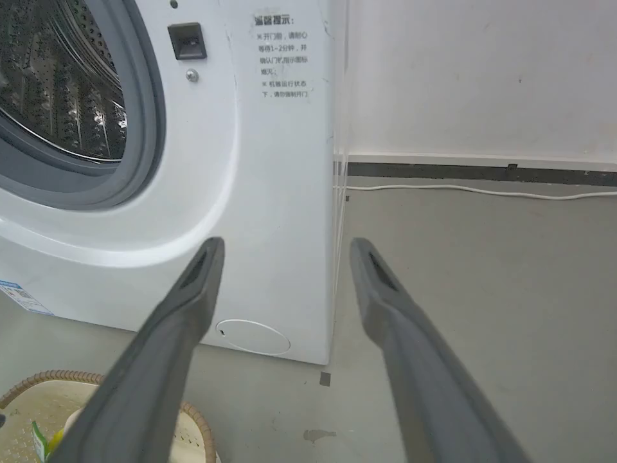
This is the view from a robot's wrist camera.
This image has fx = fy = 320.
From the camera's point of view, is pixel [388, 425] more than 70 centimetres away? no
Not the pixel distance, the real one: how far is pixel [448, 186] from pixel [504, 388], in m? roughly 0.540 metres
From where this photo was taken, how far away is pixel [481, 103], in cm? 84.3 centimetres, roughly.
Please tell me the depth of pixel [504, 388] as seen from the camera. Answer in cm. 49.1 centimetres, roughly.
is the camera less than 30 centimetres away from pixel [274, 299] no
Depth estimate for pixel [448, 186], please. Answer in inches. Roughly 35.0 inches from the viewpoint.
